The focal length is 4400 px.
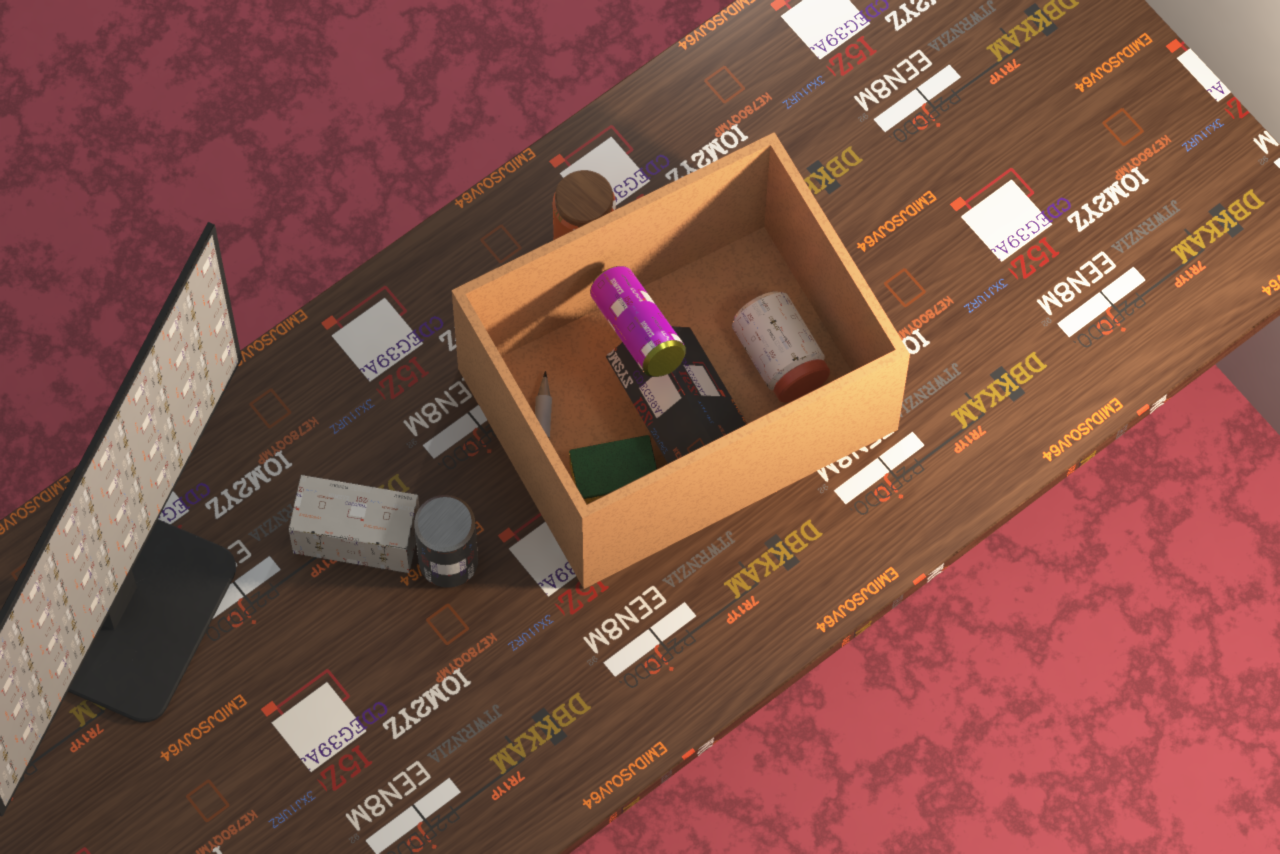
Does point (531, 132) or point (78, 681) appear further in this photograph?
point (531, 132)

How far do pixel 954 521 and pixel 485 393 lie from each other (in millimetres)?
541

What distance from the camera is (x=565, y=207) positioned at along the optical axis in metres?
4.898

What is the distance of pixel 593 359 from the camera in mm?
4973

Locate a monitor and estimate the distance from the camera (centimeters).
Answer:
(109, 544), 463.6 centimeters

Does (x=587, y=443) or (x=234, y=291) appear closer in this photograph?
(x=587, y=443)

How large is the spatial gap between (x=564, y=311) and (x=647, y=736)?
1.633 feet

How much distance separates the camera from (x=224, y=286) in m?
4.667

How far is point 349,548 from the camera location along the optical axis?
4839 mm

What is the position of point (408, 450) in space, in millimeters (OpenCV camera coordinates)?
(-259, 26, 4934)

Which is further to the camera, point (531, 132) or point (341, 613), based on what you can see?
point (531, 132)

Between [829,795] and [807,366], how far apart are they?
764mm

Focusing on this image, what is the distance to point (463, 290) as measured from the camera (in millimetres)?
4767

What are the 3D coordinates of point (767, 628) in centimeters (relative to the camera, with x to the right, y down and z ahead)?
(14.1, 22.2, 485.7)

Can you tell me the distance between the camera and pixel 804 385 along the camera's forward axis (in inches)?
193.68

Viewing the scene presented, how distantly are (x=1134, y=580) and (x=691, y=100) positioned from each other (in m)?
0.926

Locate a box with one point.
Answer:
[354,524]

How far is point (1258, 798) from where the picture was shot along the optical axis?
214.67 inches

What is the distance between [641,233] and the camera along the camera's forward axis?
4868 millimetres
